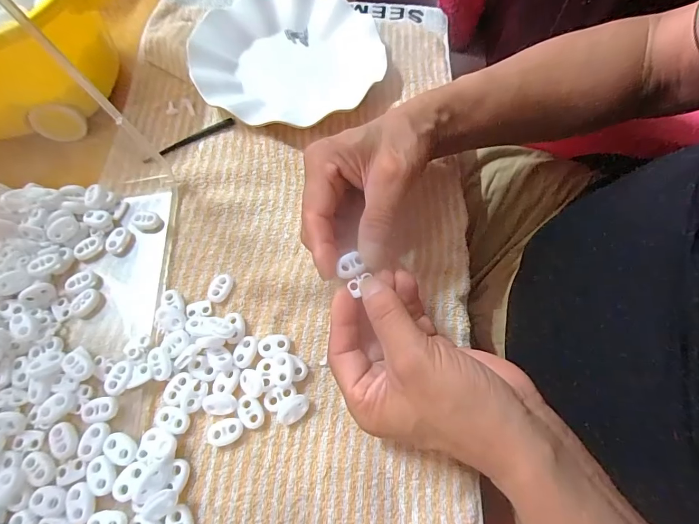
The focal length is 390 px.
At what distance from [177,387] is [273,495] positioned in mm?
95

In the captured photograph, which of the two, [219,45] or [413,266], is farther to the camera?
[219,45]

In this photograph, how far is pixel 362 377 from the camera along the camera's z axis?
0.23 metres

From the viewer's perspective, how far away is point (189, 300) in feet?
0.97

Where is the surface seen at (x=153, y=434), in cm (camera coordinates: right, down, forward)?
(-12.5, 11.0, 24.9)

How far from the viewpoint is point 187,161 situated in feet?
1.14

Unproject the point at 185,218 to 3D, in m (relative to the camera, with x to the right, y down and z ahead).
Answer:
(-0.136, -0.036, 0.325)

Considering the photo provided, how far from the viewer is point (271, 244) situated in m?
0.32

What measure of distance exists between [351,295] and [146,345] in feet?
0.49

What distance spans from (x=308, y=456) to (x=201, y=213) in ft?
0.68

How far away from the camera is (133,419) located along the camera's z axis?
25.8 centimetres

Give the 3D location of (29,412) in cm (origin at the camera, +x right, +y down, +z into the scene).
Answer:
(-21.0, 9.9, 25.6)

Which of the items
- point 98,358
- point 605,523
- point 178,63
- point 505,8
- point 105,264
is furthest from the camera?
point 505,8

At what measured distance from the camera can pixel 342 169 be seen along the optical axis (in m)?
0.25

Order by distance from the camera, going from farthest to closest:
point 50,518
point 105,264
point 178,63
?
point 178,63 → point 105,264 → point 50,518

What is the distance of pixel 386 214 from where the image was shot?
247mm

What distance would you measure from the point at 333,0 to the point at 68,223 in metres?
0.34

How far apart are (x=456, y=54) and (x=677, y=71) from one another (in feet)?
3.21

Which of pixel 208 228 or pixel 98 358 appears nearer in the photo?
pixel 98 358

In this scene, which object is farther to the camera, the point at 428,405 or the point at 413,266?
the point at 413,266

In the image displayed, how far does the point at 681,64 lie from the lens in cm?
29.3

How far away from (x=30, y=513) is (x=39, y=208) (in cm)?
20.8

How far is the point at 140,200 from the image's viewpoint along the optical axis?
0.32 m
